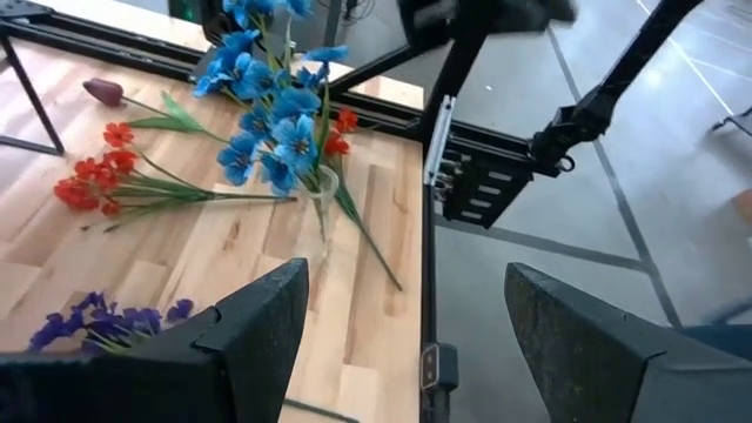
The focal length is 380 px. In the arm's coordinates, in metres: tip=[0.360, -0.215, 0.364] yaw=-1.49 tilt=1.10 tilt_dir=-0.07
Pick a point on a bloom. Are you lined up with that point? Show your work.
Bloom: pixel (277, 175)
Spot straight below the gripper: below the image
Gap right in the image ~ -0.053 m
Gap up in the image ~ 0.132 m
Image right, in the arm's axes = (cos(yaw), sin(yaw)) = (cos(-1.49), sin(-1.49)) = (0.081, -0.997)
Image up, in the arm's axes = (-sin(yaw), cos(yaw)) = (0.997, 0.081)
Move = gap right * image right + gap up * image up = -0.053 * (0.081, -0.997) + 0.132 * (0.997, 0.081) = (0.127, 0.064) m
Goal = tip + move = (0.360, -0.215) + (0.127, 0.064) = (0.487, -0.151) m
Length of the move = sqrt(0.127**2 + 0.064**2) = 0.142 m
Lined up (within 0.02 m)? 0.142 >= 0.02, so no
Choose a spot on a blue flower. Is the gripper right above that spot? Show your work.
Blue flower: pixel (296, 152)
Spot straight below the gripper: below the image
Gap right in the image ~ -0.042 m
Gap up in the image ~ 0.135 m
Image right, in the arm's axes = (cos(yaw), sin(yaw)) = (cos(-1.49), sin(-1.49)) = (0.081, -0.997)
Image up, in the arm's axes = (-sin(yaw), cos(yaw)) = (0.997, 0.081)
Move = gap right * image right + gap up * image up = -0.042 * (0.081, -0.997) + 0.135 * (0.997, 0.081) = (0.131, 0.053) m
Goal = tip + move = (0.360, -0.215) + (0.131, 0.053) = (0.491, -0.162) m
Length of the move = sqrt(0.131**2 + 0.053**2) = 0.141 m
Lined up (within 0.02 m)? 0.141 >= 0.02, so no
